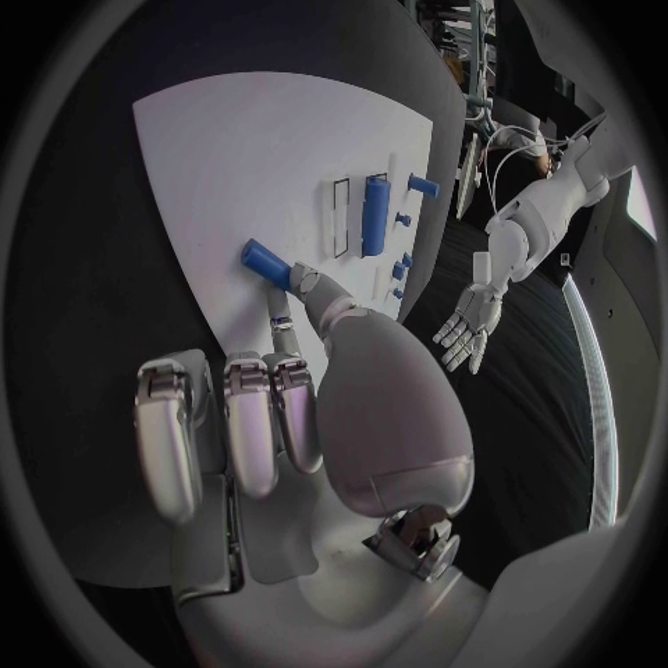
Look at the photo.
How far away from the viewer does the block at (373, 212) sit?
16.1 centimetres
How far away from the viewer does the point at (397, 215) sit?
24.1 centimetres
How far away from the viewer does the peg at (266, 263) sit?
11.8 centimetres
